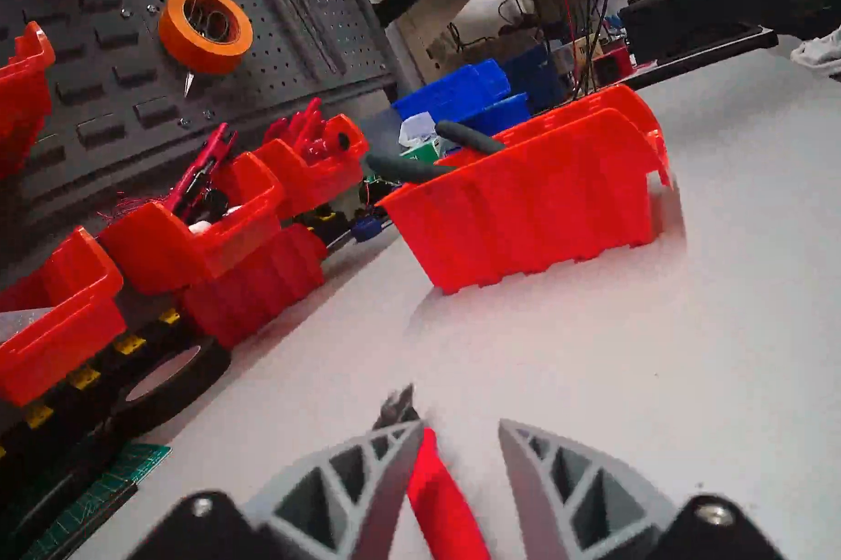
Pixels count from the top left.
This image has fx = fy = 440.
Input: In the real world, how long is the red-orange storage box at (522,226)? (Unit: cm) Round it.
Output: 15 cm
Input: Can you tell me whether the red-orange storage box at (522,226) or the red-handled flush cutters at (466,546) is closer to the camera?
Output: the red-handled flush cutters
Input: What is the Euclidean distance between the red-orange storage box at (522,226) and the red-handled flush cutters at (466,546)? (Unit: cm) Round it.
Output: 18 cm
